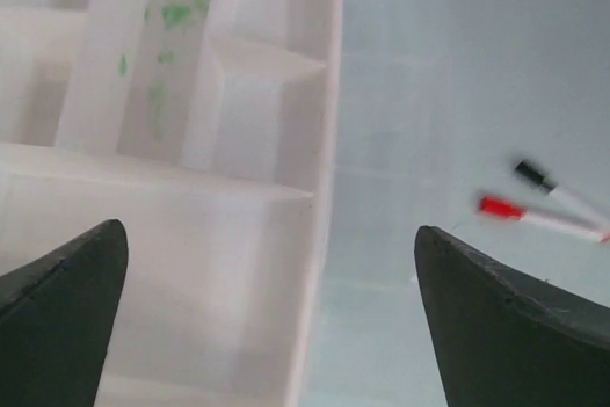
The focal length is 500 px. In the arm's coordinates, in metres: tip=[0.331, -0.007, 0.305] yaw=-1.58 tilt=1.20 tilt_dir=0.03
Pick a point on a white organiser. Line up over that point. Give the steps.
White organiser: pixel (126, 100)
Going straight down, the gripper lands at: (286, 271)
Offset right in the image ≈ -0.079 m
Offset up in the image ≈ 0.086 m
Image right, in the arm's axes = (cos(yaw), sin(yaw)) = (cos(-1.58), sin(-1.58)) = (-0.009, -1.000)
Image up, in the arm's axes = (-sin(yaw), cos(yaw)) = (1.000, -0.009)
Move = offset right · image right + offset up · image up = -0.079 · (-0.009, -1.000) + 0.086 · (1.000, -0.009) = (0.087, 0.078) m
New position = tip + move = (0.331, -0.007) + (0.087, 0.078) = (0.418, 0.071) m
Length of the move = √(0.087² + 0.078²) = 0.117 m
Already lined up (within 0.02 m)? 0.117 ≥ 0.02, so no
